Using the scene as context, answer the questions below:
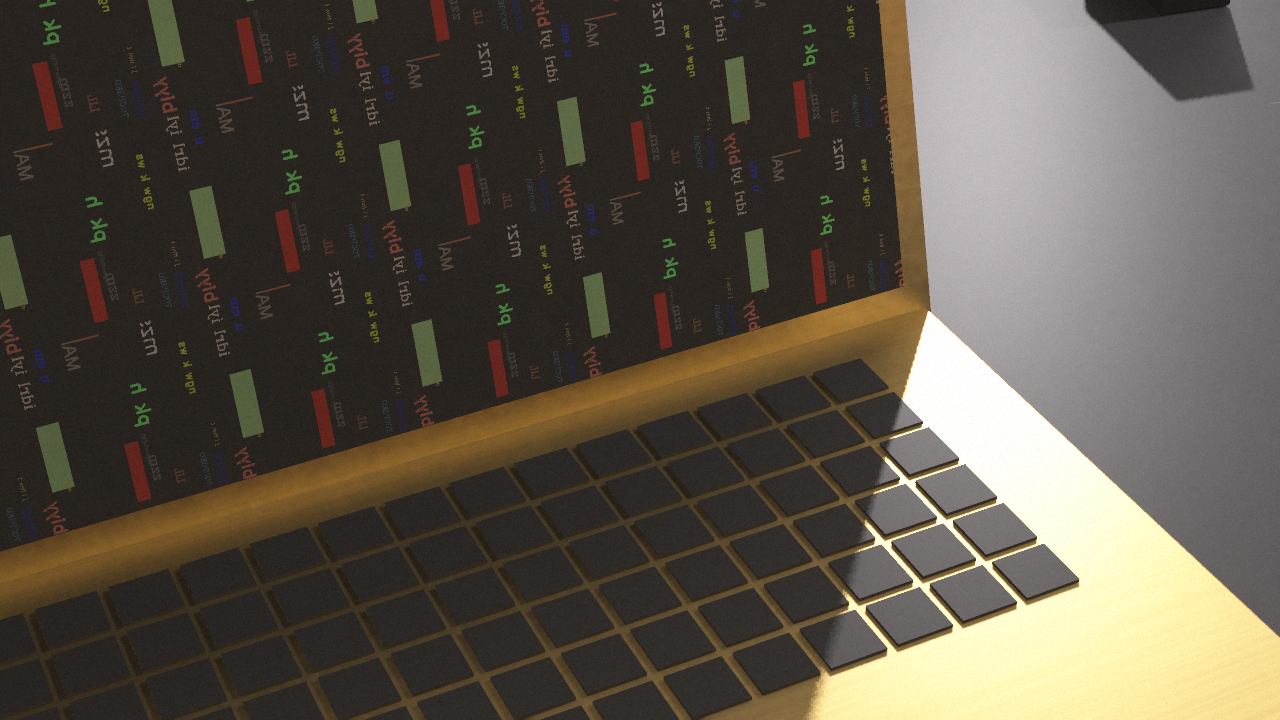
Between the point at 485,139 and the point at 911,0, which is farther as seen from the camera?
the point at 911,0

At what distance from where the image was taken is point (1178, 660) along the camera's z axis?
20.62 inches

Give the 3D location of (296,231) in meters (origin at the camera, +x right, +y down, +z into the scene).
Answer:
(-0.090, -0.034, 0.562)

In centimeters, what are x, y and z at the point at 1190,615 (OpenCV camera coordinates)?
(13.8, 6.4, 53.7)

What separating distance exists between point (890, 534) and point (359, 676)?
5.69 inches

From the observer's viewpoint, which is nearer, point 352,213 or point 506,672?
point 506,672

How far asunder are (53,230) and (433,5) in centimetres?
11.3

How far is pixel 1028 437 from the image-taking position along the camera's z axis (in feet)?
1.964

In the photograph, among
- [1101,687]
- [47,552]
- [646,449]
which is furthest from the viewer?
[646,449]

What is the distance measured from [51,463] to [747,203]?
0.207 m

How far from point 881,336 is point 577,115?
0.121 meters

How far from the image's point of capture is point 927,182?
0.738m

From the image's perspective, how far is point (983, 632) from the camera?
1.751 ft

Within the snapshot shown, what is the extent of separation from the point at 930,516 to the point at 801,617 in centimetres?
5.4

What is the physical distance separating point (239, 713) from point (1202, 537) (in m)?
0.260

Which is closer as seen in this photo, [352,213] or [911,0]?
[352,213]

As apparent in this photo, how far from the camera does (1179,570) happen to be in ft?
1.808

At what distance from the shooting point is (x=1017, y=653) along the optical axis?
0.527 metres

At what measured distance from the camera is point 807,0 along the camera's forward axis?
23.80 inches

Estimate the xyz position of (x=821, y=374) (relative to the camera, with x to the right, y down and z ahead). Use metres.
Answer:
(0.053, 0.004, 0.624)

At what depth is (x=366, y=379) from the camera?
0.583 metres

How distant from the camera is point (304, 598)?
54.9 centimetres

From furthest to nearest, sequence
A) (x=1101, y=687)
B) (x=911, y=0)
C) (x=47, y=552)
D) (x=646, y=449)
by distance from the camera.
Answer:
(x=911, y=0), (x=646, y=449), (x=47, y=552), (x=1101, y=687)
